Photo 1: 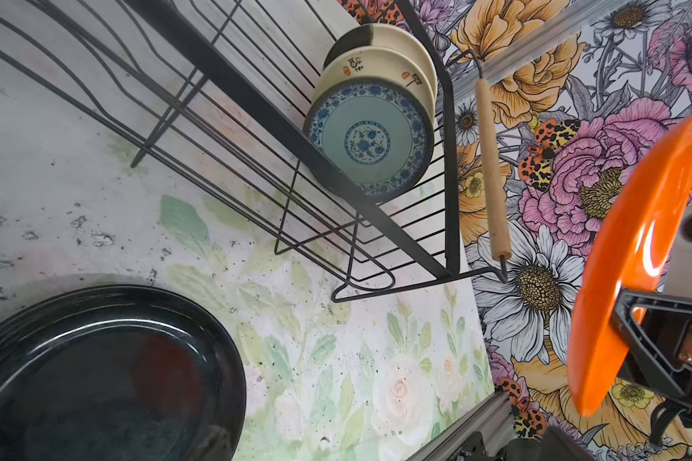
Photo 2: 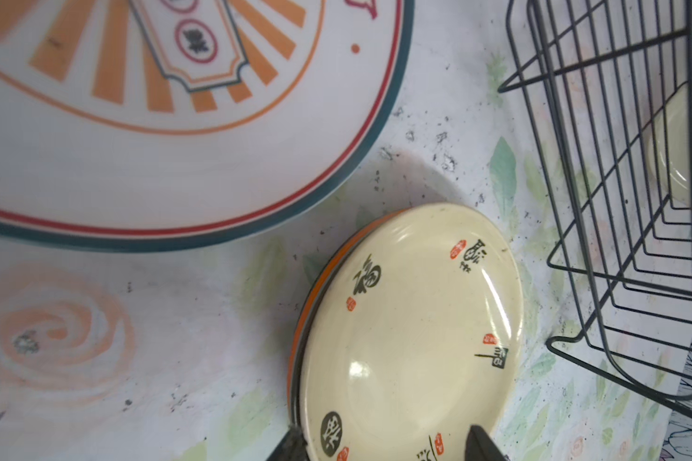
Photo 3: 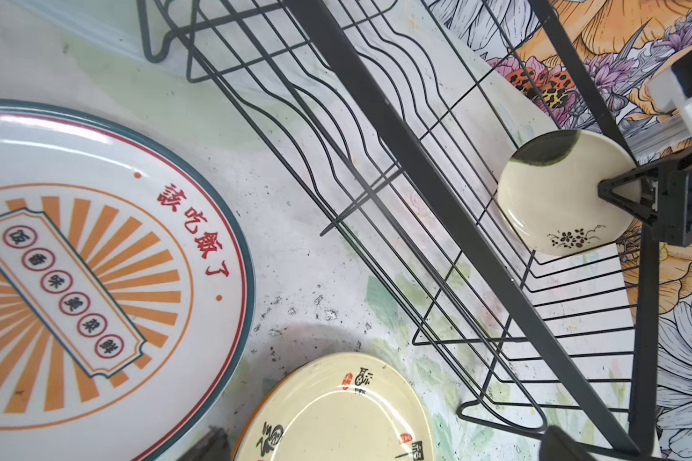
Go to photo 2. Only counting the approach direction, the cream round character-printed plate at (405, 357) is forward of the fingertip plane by 8 cm.
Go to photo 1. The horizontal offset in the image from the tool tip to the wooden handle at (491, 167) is 12 cm to the right.
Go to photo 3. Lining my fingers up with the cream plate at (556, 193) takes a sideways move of 22 cm to the right.
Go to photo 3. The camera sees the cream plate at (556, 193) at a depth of 39 cm.
